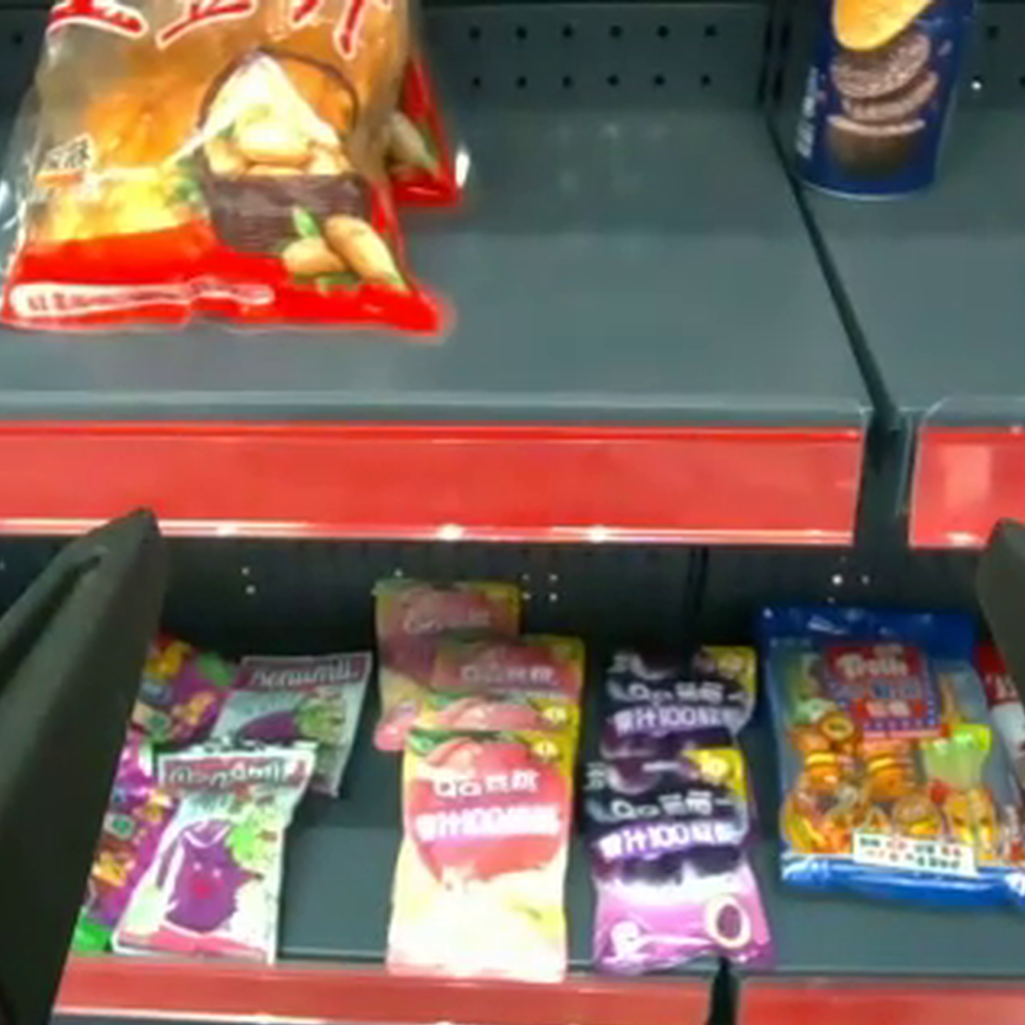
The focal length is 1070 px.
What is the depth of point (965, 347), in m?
0.390
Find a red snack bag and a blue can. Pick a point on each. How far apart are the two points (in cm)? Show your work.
Red snack bag: pixel (195, 205), depth ≈ 39.9 cm
Blue can: pixel (884, 63), depth ≈ 44.9 cm
Gap in the image plane ≈ 28.9 cm
Depth gap = 44.9 - 39.9 = 5.0 cm
Straight-line distance = sqrt(gap in the image plane^2 + depth gap^2) = sqrt(28.9^2 + 5.0^2) = 29.3 cm
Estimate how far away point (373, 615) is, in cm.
86.7
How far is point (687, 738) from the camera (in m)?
0.758
